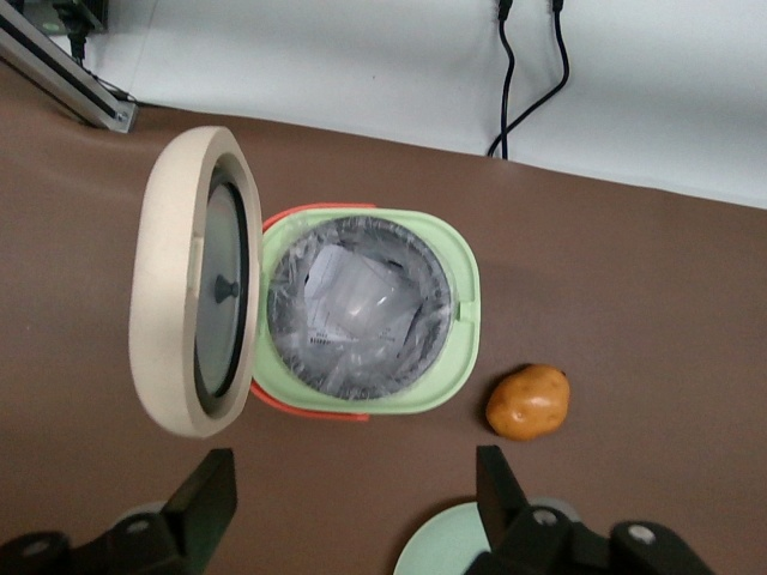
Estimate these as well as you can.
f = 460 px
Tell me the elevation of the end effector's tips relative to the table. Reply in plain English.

I'd estimate 14.6 inches.

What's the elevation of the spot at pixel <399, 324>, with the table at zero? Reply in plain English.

Its height is 7.2 inches.

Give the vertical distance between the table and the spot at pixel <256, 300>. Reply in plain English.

It's 7.3 inches up.

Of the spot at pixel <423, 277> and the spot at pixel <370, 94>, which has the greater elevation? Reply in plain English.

The spot at pixel <423, 277> is higher.

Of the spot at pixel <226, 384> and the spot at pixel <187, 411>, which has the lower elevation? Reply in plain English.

The spot at pixel <226, 384> is lower.

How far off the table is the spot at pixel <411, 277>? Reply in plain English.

Its height is 7.3 inches.

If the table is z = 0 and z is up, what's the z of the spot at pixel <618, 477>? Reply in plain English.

Its height is 0.0 inches.

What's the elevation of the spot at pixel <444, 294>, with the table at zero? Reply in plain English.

Its height is 7.3 inches.

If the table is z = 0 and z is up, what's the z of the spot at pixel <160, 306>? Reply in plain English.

It's 12.7 inches up.

